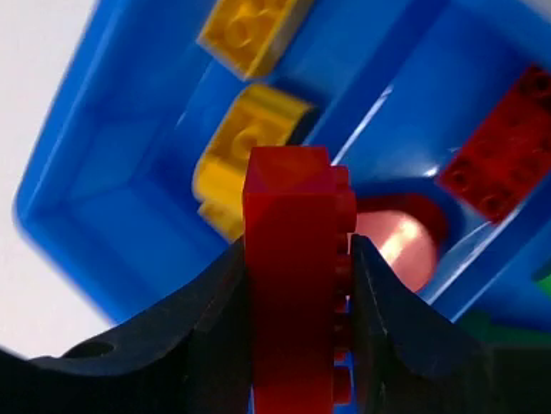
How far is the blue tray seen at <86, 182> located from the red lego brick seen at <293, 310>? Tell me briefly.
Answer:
~7.1 inches
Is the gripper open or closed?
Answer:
Closed on an object
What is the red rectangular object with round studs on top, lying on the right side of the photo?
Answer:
It is a red toy building brick.
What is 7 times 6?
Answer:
42
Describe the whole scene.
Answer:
A dark gripper holds something red above a blue tray with raised dividers. Yellow, red and green pieces lie in the tray, which rests on a pale surface. Parts of the picture are blurry.
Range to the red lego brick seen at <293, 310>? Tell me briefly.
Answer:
Estimated at 4.9 inches.
